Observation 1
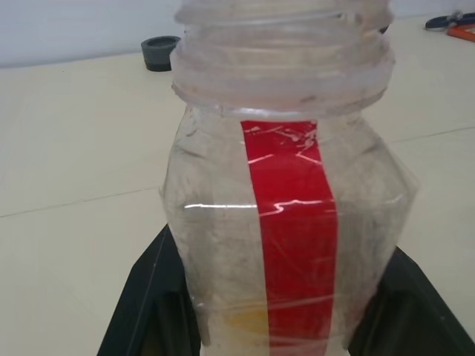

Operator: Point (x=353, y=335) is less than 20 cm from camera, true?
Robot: yep
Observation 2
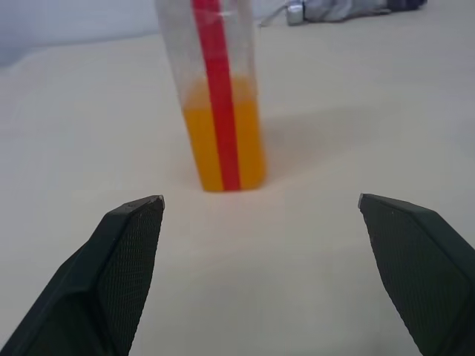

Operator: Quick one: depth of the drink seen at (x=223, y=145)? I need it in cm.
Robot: ~17.0 cm
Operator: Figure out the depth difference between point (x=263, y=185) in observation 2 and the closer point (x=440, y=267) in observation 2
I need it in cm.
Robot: ~12.5 cm
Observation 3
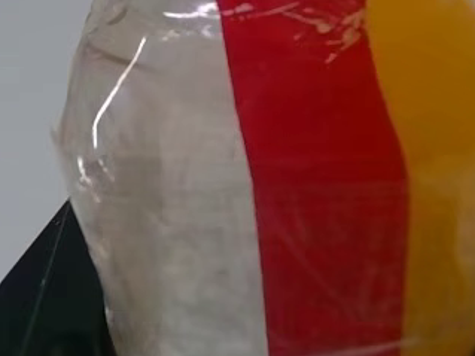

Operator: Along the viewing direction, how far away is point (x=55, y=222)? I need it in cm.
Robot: ~7.5 cm
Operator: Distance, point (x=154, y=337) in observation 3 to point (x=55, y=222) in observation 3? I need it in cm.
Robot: ~1.9 cm
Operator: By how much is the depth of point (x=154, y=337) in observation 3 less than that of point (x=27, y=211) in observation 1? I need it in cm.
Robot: 17.1 cm
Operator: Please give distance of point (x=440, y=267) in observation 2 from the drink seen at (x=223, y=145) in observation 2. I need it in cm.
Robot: ~12.5 cm
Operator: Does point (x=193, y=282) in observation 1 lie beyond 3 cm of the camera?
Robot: yep
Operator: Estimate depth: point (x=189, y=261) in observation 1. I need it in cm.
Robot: ~6.3 cm
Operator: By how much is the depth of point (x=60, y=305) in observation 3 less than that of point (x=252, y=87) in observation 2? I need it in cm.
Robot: 8.9 cm
